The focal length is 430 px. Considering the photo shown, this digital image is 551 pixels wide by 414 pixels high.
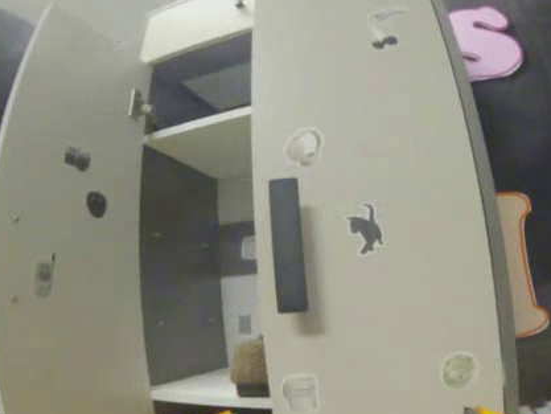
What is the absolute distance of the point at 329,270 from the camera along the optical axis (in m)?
0.425

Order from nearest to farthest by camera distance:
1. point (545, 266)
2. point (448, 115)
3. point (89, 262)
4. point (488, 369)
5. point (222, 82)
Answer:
1. point (488, 369)
2. point (448, 115)
3. point (89, 262)
4. point (545, 266)
5. point (222, 82)

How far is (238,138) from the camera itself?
0.735m

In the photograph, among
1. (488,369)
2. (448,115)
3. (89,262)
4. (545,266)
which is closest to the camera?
(488,369)

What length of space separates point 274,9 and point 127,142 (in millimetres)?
316

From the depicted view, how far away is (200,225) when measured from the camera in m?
0.833

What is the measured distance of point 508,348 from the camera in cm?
38.4

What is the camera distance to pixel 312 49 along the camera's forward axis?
500 mm

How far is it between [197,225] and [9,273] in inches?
17.70

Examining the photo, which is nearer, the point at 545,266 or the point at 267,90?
the point at 267,90

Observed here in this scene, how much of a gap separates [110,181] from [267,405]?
16.44 inches

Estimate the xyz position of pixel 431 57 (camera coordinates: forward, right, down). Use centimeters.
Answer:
(48.4, 19.0, -22.1)

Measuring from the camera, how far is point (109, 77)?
61.0cm

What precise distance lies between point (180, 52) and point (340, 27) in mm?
314

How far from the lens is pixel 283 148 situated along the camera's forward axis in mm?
466

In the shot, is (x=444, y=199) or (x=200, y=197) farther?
(x=200, y=197)

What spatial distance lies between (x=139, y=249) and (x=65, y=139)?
0.230 m

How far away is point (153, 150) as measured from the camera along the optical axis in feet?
2.387

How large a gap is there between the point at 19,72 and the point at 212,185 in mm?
520

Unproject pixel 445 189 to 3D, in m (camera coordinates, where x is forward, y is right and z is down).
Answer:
(0.437, 0.186, -0.024)

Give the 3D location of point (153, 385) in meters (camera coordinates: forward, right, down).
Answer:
(0.596, -0.203, 0.310)

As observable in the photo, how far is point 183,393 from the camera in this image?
55.7 cm

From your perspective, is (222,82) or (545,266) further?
(222,82)
